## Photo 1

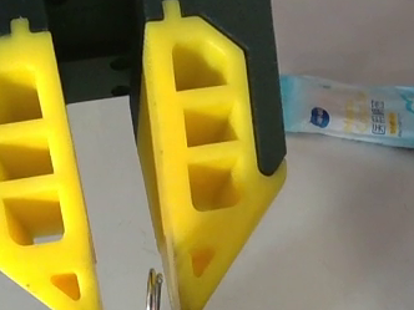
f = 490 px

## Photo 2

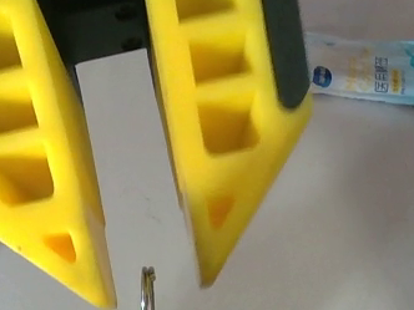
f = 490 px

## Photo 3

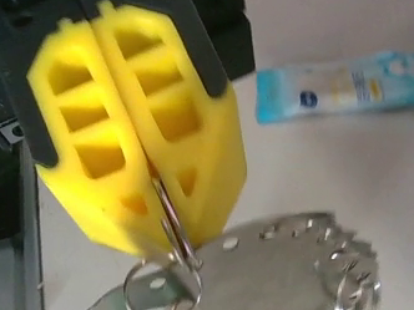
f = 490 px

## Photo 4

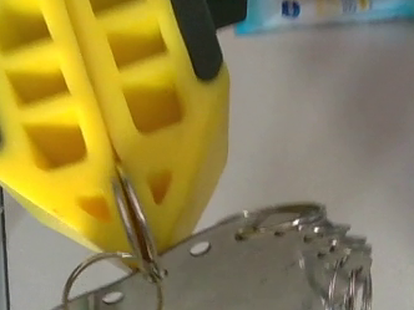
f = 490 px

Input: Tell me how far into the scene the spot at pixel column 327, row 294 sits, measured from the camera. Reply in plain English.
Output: Looking through the camera, the spot at pixel column 327, row 294 is about 4.7 in away.
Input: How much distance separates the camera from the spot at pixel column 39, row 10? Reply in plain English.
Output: Judging by eye, the spot at pixel column 39, row 10 is 3.8 in from the camera.
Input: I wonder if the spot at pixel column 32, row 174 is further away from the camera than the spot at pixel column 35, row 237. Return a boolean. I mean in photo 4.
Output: false
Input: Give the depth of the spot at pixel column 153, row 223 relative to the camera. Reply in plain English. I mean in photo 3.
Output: The estimated depth of the spot at pixel column 153, row 223 from the camera is 4.3 in.
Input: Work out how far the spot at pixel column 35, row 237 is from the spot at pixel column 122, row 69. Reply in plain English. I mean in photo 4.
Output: The spot at pixel column 35, row 237 and the spot at pixel column 122, row 69 are 9.7 in apart.
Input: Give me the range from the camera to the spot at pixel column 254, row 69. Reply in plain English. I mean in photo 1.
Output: The spot at pixel column 254, row 69 sits 4.2 in from the camera.
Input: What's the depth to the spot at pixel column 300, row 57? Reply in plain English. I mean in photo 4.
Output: The spot at pixel column 300, row 57 appears at a camera distance of 16.3 in.
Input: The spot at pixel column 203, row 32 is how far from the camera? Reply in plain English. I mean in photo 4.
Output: The spot at pixel column 203, row 32 appears at a camera distance of 3.9 in.
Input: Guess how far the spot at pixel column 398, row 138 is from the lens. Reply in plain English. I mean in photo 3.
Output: The z-distance from the camera to the spot at pixel column 398, row 138 is 17.3 in.
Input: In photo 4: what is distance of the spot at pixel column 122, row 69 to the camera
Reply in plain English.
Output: The spot at pixel column 122, row 69 sits 3.7 in from the camera.
